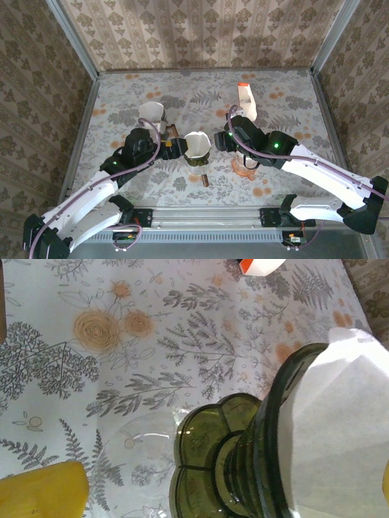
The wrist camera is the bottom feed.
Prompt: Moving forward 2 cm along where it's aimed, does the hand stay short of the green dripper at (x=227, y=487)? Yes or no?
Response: Yes

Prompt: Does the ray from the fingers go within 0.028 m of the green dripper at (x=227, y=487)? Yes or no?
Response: No

